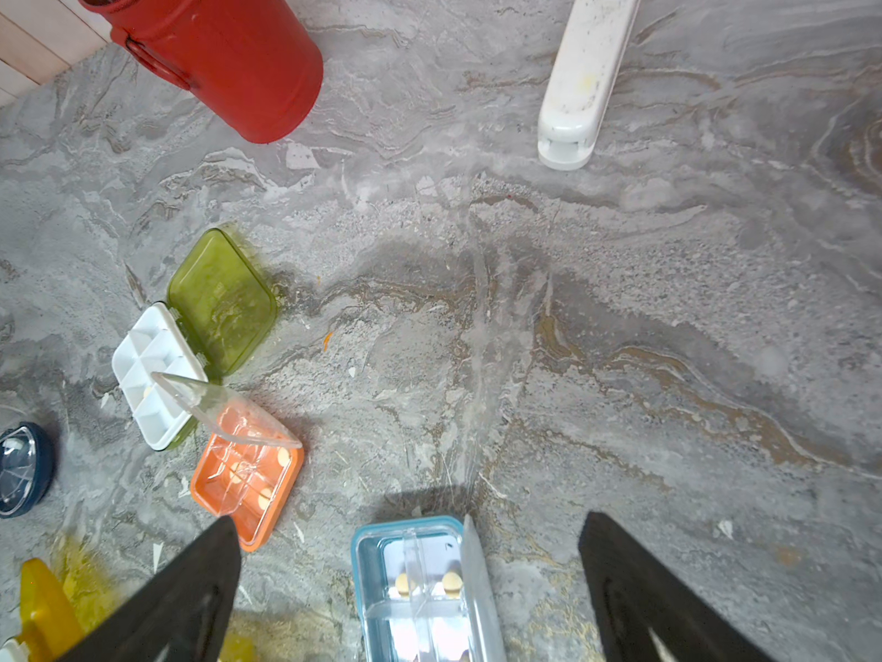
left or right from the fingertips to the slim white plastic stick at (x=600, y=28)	Right
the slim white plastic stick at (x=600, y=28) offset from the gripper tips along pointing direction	163 mm
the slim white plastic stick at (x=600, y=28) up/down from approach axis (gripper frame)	Up: 129 mm
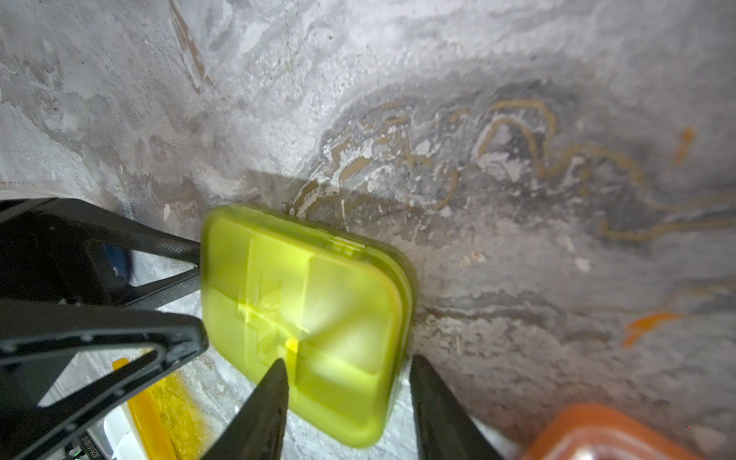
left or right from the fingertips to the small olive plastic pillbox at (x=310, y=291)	Left
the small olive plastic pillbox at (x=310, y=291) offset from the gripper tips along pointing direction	8 mm
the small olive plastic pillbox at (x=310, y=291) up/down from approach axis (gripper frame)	Up: 29 mm
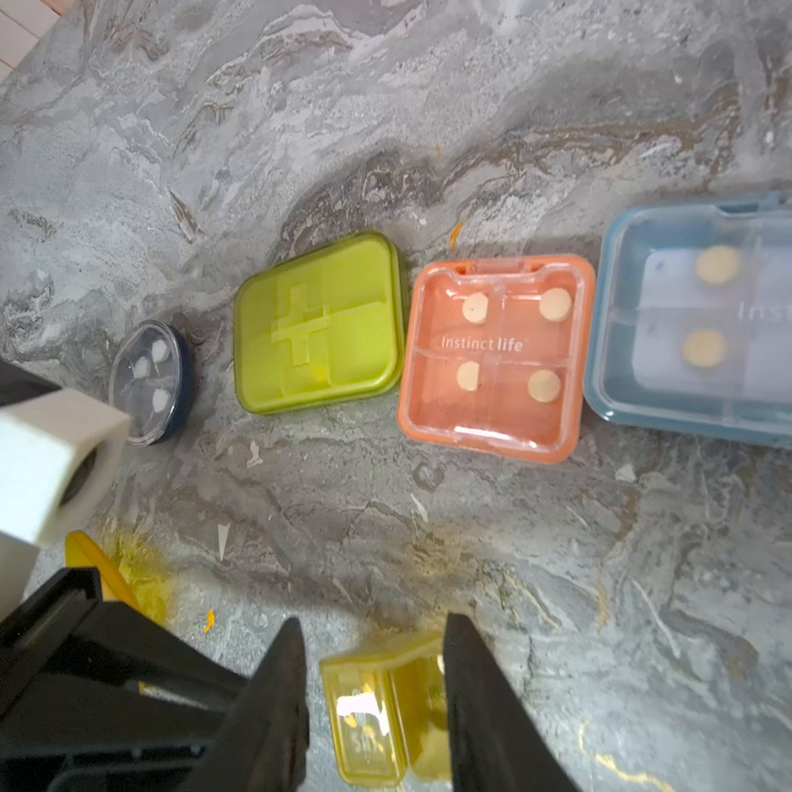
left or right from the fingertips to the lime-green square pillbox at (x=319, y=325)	Left
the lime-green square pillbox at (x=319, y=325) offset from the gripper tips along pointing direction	135 mm
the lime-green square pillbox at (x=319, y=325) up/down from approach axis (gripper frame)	Up: 21 mm
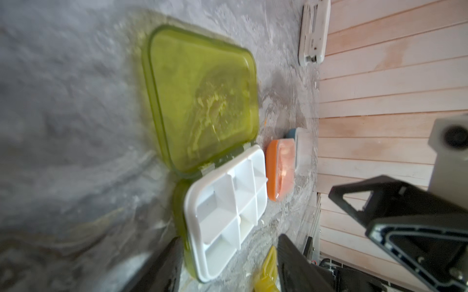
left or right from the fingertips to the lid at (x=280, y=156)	Right
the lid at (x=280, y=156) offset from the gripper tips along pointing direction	103 mm
